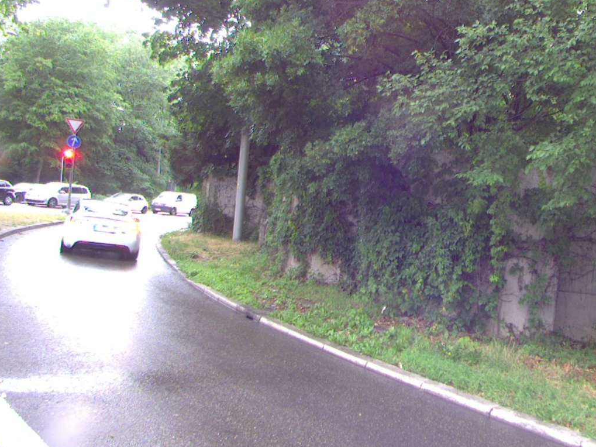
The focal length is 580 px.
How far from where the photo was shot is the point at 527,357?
7.50 m

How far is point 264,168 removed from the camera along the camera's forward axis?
21878 mm

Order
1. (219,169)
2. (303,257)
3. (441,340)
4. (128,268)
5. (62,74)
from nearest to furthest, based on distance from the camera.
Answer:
(441,340)
(303,257)
(128,268)
(219,169)
(62,74)

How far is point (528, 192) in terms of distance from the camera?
880 cm

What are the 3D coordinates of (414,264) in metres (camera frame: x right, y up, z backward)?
(2.03, -0.69, -9.85)

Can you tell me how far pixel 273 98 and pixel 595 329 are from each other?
22.3 ft

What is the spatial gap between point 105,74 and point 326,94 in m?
54.9

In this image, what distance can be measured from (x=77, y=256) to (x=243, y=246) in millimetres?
6706

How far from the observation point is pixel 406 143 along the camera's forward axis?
7802mm

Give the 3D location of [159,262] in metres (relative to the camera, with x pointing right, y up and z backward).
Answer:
(-3.78, -1.07, -17.12)

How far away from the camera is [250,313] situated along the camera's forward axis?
10374mm

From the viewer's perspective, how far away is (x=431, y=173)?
9.08 m

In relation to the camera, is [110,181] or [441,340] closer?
[441,340]

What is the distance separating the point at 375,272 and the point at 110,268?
6953mm

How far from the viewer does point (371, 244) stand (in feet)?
33.9

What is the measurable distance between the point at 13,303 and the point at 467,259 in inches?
255

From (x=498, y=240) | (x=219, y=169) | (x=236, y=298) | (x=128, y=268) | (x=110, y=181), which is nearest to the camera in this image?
(x=498, y=240)

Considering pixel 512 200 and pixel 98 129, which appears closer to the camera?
pixel 512 200

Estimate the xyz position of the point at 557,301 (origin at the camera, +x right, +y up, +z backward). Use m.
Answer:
(4.24, -1.22, -8.89)

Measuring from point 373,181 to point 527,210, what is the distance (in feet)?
11.6

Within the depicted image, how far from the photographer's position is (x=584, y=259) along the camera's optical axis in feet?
30.9

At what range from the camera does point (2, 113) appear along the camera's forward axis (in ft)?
191

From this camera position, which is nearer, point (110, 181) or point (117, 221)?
point (117, 221)
